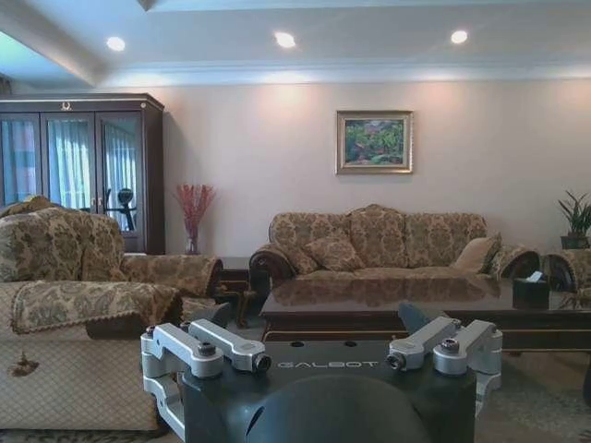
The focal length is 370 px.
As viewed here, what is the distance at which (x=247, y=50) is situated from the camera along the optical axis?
343.4 cm

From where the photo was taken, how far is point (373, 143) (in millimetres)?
3708

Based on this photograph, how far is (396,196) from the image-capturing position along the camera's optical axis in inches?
146.79

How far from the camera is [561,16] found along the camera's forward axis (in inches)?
113.56

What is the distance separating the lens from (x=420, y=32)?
3.116 m

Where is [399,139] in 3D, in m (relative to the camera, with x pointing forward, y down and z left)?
(3.699, -0.886, -1.047)

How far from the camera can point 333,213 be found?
374.6cm

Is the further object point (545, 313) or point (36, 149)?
point (36, 149)

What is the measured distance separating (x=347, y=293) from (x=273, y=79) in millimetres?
2563

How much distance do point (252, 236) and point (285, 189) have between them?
0.595 meters

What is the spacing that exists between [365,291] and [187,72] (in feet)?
9.724

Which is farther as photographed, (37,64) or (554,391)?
(37,64)

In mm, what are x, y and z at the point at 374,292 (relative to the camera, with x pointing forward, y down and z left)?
(2081, 375, -445)

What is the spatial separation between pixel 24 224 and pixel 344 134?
2.870 m

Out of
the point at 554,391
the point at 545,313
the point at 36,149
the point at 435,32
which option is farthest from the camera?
the point at 36,149

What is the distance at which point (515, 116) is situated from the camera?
3.675m

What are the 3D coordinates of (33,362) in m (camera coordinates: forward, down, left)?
(1.407, 0.529, 1.024)

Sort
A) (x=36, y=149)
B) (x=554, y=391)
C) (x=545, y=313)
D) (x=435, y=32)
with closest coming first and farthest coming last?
(x=545, y=313), (x=554, y=391), (x=435, y=32), (x=36, y=149)

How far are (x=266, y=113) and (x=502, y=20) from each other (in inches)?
86.92

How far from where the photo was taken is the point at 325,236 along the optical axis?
339.8 centimetres

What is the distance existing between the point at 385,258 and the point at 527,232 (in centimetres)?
158.7

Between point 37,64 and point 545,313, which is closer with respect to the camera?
point 545,313

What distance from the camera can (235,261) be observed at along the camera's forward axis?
11.113 ft
